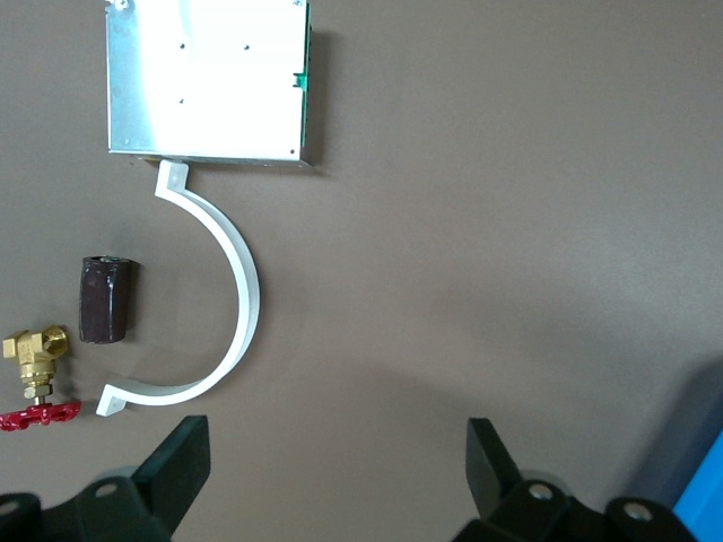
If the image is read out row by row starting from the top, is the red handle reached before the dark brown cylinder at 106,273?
no
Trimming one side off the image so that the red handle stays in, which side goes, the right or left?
right
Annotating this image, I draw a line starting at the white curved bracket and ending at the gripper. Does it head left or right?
right
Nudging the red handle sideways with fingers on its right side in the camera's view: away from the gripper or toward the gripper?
away from the gripper
